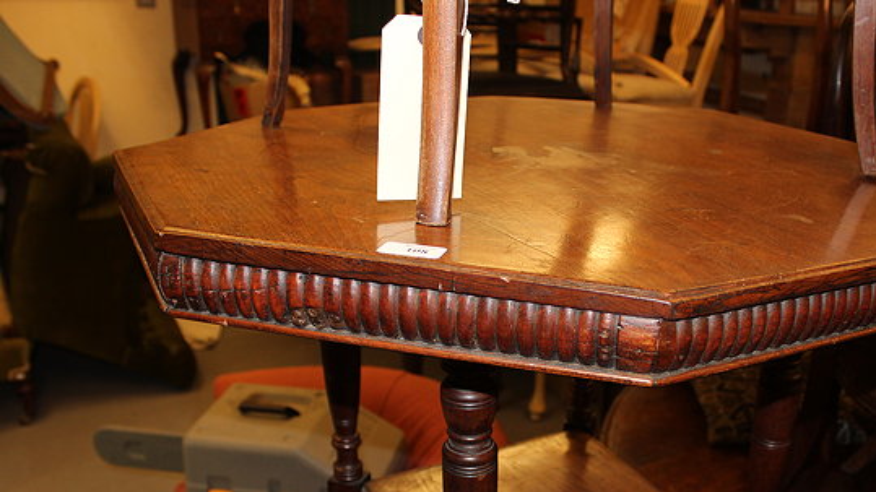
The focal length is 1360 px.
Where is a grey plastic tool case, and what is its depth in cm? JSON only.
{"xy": [272, 463], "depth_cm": 199.2}
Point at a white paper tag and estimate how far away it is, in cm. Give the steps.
Location: (410, 111)
Opposite edges: (407, 198), (411, 15)
Size in the image = sqrt((411 - 407)**2 + (198 - 15)**2) = 183 px
Physical size ~ 14.0 cm
Depth = focal length * physical size / size in the image = 1360 * 14.0 / 183 = 104.0 cm
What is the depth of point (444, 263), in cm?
91.8
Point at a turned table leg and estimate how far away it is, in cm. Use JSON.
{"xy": [338, 487], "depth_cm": 149.7}
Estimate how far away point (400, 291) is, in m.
0.93
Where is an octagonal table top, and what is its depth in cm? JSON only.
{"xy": [551, 241], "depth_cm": 97.6}
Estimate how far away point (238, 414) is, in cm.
206.9
